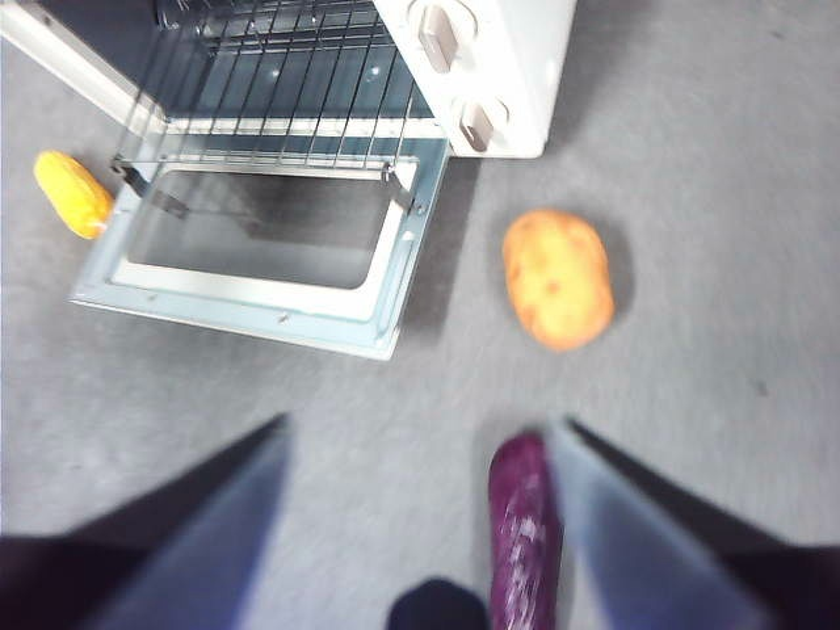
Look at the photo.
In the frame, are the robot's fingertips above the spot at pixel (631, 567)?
Yes.
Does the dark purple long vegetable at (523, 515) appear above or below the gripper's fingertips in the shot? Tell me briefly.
The dark purple long vegetable at (523, 515) appears below the gripper's fingertips in the shot.
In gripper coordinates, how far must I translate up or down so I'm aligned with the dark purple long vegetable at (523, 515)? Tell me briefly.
You'd move 14.7 cm down.
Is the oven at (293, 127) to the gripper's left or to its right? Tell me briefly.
Left for the oven at (293, 127).
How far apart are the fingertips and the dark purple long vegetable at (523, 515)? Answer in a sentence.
The fingertips are 21.3 cm from the dark purple long vegetable at (523, 515).
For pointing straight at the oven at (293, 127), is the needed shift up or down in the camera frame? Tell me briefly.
It's up.
